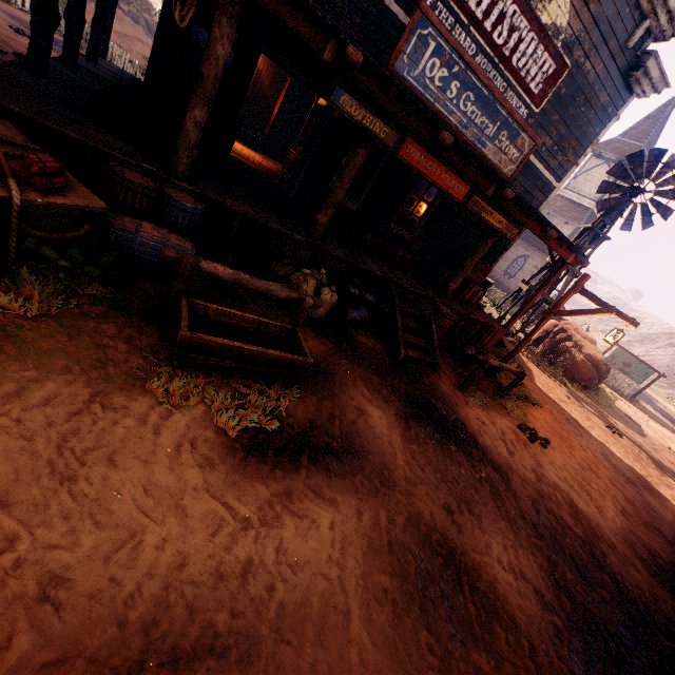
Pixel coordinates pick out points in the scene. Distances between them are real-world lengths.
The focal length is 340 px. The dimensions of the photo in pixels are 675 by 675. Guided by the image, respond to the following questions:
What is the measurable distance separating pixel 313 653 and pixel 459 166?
7.05 m

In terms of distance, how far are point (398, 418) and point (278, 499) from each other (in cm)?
255

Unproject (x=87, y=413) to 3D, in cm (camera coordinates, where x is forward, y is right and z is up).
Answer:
(265, -197, -60)

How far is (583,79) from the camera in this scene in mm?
8211

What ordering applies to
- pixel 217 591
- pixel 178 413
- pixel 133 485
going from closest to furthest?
pixel 217 591, pixel 133 485, pixel 178 413

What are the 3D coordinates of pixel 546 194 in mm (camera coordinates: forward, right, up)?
(10023, 6218, 4244)

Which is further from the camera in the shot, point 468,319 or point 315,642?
point 468,319

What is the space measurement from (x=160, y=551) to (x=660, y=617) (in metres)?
6.53

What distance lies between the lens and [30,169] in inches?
123

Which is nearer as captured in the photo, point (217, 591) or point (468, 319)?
point (217, 591)

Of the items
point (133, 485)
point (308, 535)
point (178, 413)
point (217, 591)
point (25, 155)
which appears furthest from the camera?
point (25, 155)

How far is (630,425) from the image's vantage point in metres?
14.4

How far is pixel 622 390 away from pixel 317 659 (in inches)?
1004

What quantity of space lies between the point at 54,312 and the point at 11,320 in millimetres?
323

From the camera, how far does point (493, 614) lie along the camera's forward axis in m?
3.21

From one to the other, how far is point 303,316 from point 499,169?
5.20m

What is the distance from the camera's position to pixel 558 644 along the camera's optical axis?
3.32 m

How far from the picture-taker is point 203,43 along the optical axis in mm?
5605

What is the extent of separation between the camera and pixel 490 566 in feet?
12.1

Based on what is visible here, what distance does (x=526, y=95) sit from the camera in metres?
7.98

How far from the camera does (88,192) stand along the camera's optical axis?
3.71m

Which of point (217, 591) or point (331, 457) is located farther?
point (331, 457)

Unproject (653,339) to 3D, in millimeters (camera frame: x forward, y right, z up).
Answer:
(57438, 53758, -269)
